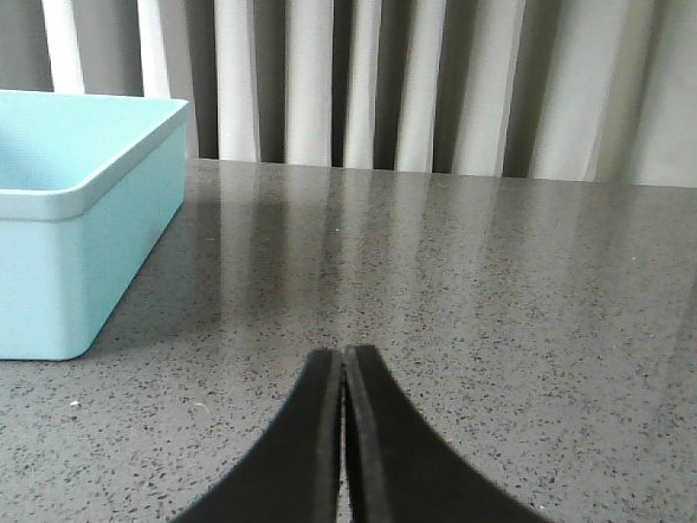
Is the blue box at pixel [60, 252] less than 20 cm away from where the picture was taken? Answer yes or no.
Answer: no
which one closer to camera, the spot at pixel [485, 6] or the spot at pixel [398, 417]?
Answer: the spot at pixel [398, 417]
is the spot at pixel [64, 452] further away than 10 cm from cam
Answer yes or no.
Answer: yes
